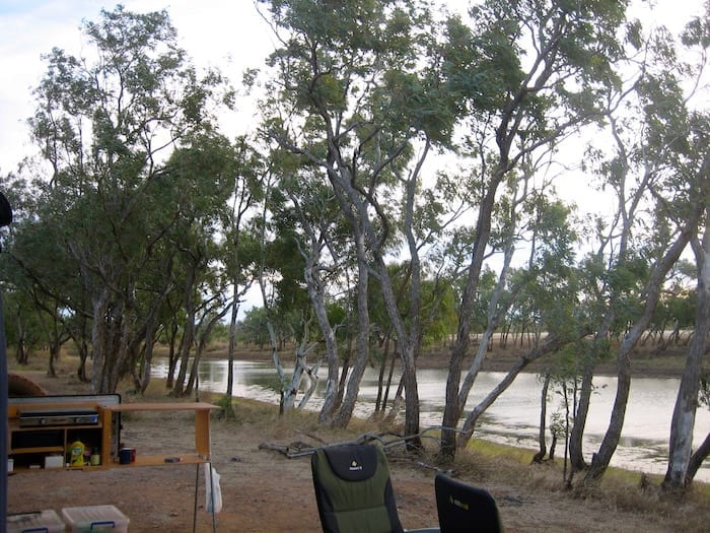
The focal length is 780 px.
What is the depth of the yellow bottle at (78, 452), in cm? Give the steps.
Endpoints: (77, 440), (77, 467)
Actual span ≈ 17.2 cm
Span in pixels = 467 - 440 = 27 px
Distance from the camera = focal length * actual span / span in pixels = 780 * 17.2 / 27 = 496.9 cm
